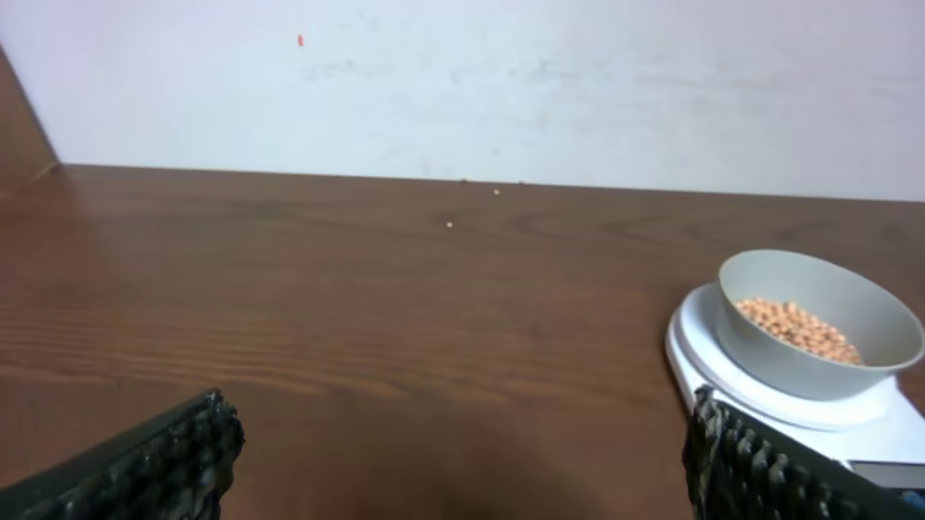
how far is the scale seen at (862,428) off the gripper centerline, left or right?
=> Right: 258 mm
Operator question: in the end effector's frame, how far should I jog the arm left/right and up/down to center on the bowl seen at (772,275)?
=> Right: 238 mm / down: 97 mm
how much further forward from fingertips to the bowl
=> ~250 mm
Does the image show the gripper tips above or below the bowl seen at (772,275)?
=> Below
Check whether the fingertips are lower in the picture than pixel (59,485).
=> No
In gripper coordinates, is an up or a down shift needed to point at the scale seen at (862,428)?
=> Down
